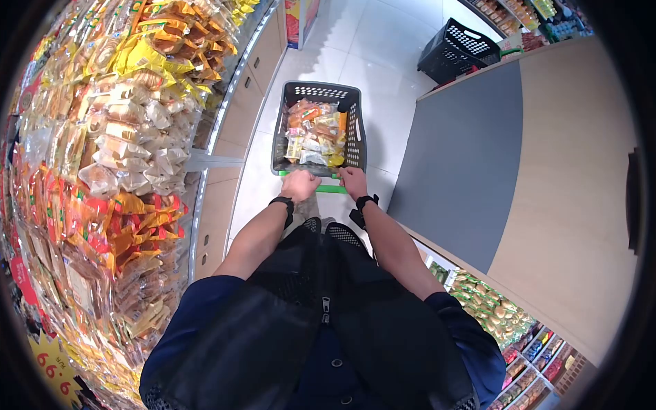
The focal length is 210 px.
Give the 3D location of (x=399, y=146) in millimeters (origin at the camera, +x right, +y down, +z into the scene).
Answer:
(522, -423, 1444)

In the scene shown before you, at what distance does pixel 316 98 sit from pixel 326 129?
195 mm

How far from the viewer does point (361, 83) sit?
134.1cm

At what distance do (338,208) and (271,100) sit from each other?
2.899ft

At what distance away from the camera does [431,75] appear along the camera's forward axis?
4.390 ft

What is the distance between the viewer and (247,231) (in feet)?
1.155

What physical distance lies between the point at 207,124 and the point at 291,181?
0.392 metres

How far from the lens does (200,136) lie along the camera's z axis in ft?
2.021

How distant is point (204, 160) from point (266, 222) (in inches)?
20.00

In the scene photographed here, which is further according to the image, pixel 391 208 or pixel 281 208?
pixel 391 208

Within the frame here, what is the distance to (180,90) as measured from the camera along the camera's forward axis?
14.97 inches

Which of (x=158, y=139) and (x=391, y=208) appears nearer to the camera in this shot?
(x=158, y=139)

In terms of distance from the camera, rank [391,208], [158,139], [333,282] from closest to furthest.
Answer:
[333,282] → [158,139] → [391,208]

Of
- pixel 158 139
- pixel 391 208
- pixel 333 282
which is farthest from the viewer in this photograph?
pixel 391 208

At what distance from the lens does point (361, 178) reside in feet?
2.024

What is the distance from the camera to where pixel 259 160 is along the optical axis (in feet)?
4.233

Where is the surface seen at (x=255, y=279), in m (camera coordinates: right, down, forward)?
(-0.096, 0.100, 0.260)

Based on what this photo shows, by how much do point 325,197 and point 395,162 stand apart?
0.564 meters

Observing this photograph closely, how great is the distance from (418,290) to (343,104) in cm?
103.4

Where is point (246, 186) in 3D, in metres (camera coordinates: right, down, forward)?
(-0.546, -0.126, 1.349)

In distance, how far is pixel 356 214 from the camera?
0.601 metres

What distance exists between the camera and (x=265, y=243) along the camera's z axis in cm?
36.2
